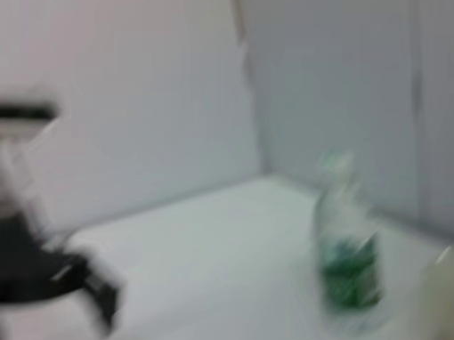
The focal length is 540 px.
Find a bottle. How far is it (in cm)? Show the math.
Location: (344, 230)
Opposite edges: (334, 153), (357, 332)
Size in pixels = sqrt((357 - 334)^2 + (332 - 153)^2) = 180 px
True size ≈ 17.4 cm
Depth = focal length * true size / size in pixels = 540 * 17.4 / 180 = 52.2 cm
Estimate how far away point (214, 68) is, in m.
0.91
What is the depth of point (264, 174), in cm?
102.4
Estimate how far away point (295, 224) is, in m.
0.78
